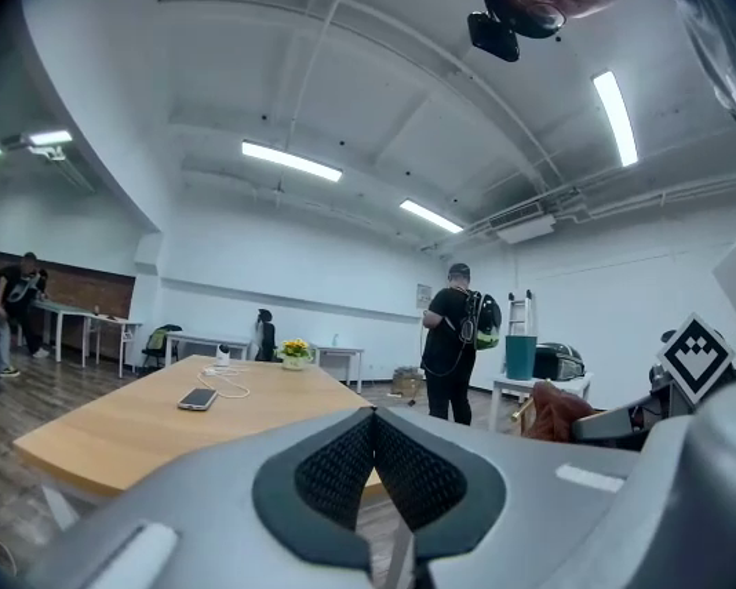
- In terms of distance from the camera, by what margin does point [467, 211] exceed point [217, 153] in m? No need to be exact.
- ~1.3 metres
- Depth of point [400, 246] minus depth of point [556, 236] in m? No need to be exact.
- ~1.7 metres
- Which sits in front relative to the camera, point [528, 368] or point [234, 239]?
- point [528, 368]
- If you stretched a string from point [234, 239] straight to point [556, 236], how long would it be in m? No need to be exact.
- ~5.2 metres
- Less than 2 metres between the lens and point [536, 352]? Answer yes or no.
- yes
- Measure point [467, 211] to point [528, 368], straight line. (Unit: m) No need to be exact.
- ~3.4 metres
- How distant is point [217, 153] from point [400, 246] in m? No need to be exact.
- ~3.6 metres
